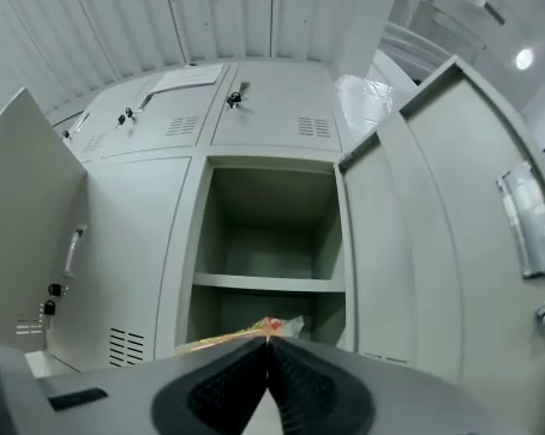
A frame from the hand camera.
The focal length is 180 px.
In this image, the depth of point 304,162 is roughly 33.9 centimeters.
Comparing how far point 203,283 and point 397,163 are from the camera, the farther is point 203,283.
The image puts point 192,100 at a depth of 42.1 centimeters.
